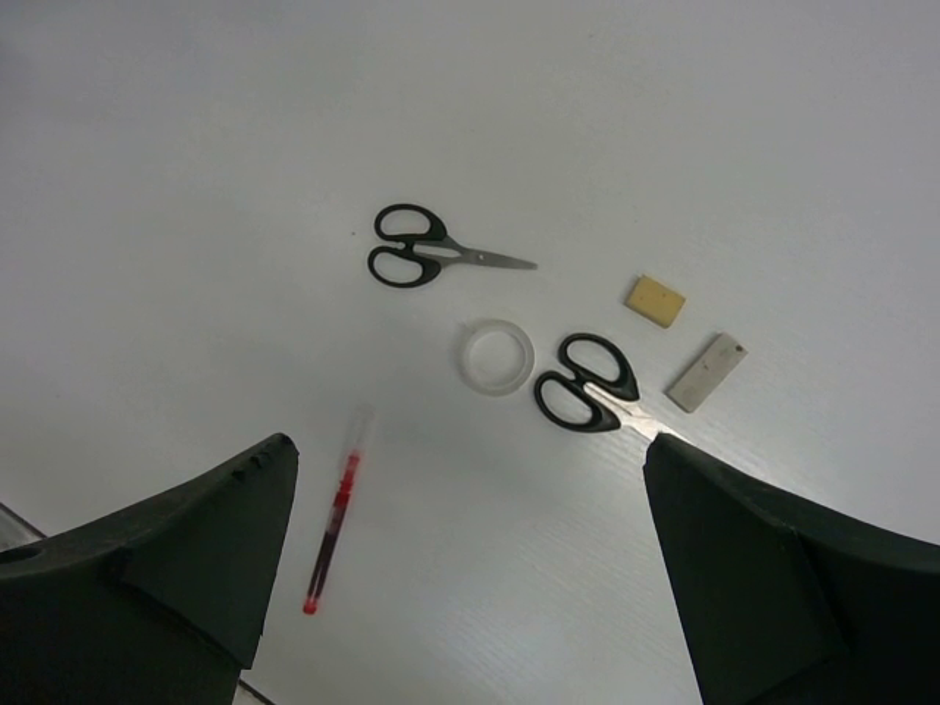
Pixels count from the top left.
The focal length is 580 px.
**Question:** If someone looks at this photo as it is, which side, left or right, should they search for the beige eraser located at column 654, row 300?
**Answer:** right

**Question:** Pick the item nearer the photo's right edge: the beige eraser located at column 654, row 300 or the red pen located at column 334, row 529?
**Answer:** the beige eraser

